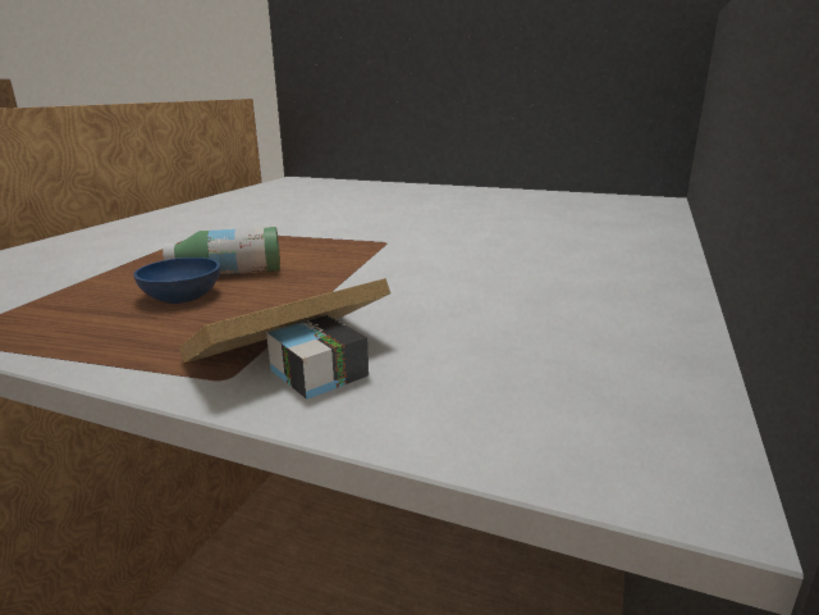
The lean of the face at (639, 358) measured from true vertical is 90 deg.
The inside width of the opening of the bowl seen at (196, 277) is 0.086 metres.
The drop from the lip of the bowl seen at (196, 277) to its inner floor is 0.029 metres.
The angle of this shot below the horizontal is 22 deg.
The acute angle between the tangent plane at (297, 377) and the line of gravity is 0 deg.
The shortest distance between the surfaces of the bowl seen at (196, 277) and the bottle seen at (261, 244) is 0.005 metres.
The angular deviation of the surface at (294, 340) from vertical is 90 deg.
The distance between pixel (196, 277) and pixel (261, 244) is 0.111 metres.
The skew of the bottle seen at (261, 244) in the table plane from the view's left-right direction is 11 deg.
